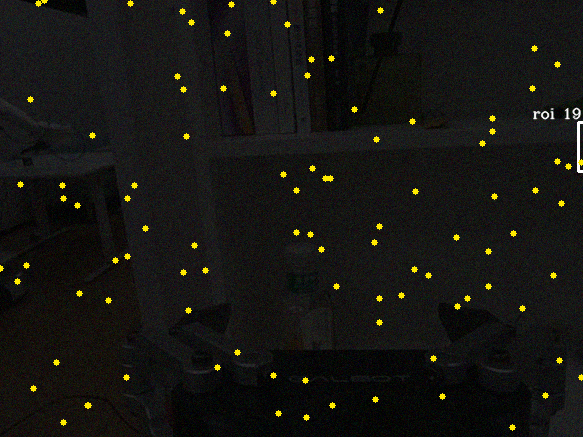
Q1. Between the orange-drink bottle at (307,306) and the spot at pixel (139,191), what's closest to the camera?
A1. The orange-drink bottle at (307,306)

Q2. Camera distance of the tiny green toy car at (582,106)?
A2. 19.8 inches

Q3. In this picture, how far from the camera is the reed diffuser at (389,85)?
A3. 22.4 inches

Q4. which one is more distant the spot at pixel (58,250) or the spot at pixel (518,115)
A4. The spot at pixel (58,250)

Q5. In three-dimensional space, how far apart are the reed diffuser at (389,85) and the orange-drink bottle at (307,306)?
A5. 12.0 inches

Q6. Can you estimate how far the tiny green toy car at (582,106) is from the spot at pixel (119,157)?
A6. 27.8 inches

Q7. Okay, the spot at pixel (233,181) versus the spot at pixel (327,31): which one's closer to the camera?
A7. The spot at pixel (327,31)

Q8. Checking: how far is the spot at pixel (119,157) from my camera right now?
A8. 31.1 inches

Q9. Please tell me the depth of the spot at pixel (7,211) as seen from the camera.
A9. 157.4 inches

